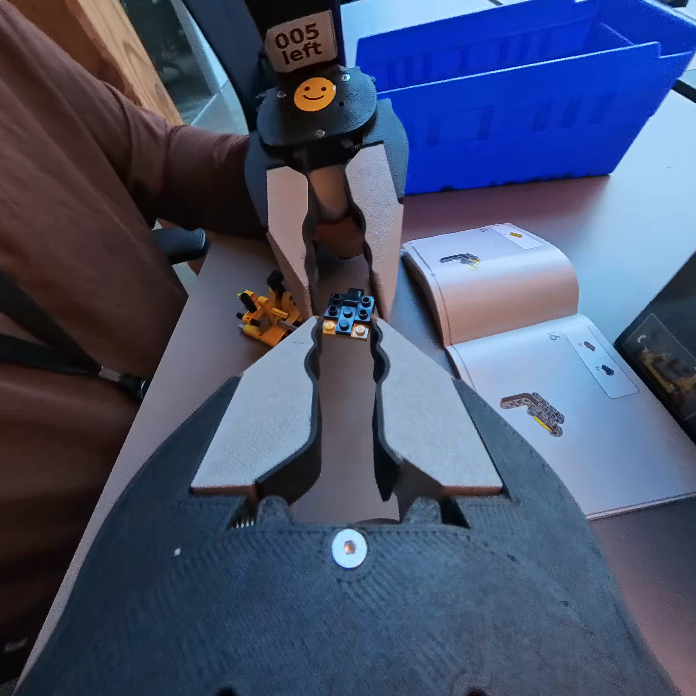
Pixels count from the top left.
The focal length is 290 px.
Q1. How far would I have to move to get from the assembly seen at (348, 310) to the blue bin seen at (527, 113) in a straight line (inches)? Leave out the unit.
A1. 10.6

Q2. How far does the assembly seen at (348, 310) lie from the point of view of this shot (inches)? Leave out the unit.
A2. 5.9

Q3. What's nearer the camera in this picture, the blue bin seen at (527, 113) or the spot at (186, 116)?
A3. blue bin seen at (527, 113)

